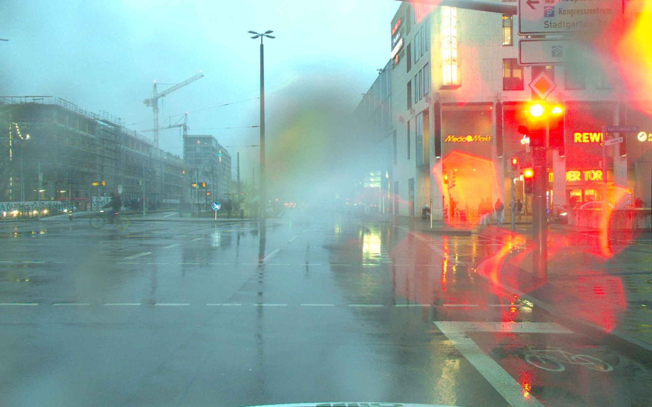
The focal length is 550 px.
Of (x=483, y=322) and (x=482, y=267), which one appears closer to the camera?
(x=483, y=322)

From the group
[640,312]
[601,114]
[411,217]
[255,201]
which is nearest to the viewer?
[640,312]

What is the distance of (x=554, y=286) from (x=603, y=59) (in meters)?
4.25

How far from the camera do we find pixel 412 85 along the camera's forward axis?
52.5 metres

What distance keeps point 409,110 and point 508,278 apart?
146 feet

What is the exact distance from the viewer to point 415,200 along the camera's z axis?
51.7 meters

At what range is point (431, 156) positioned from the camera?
45.8 m

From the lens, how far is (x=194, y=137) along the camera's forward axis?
3868 centimetres

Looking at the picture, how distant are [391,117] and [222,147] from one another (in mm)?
30171

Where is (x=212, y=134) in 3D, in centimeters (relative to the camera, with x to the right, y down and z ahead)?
(-845, -444, 3891)

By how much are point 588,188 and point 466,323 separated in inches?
1948

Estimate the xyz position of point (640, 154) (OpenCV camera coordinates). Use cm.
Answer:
(2741, -384, 4862)

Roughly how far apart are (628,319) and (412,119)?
4692 cm

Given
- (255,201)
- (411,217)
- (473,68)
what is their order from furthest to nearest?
(411,217) → (255,201) → (473,68)

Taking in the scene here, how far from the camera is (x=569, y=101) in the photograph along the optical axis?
4521 cm

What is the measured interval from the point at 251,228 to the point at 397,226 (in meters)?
21.3

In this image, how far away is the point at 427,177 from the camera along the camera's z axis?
168 feet

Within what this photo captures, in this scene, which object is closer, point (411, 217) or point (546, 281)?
point (546, 281)

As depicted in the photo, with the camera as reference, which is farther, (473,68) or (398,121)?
(398,121)

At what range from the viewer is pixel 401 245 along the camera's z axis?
5674 centimetres

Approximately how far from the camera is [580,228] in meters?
24.5

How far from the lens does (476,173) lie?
169 feet

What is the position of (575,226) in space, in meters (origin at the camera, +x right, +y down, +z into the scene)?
(11.48, 1.19, 25.81)
